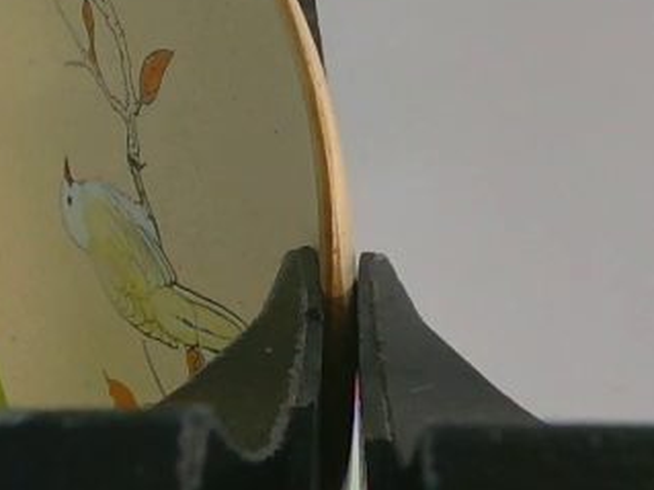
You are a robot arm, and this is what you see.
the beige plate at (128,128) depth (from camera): 20 centimeters.
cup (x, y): No cup in this image.
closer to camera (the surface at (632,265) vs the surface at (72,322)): The surface at (72,322).
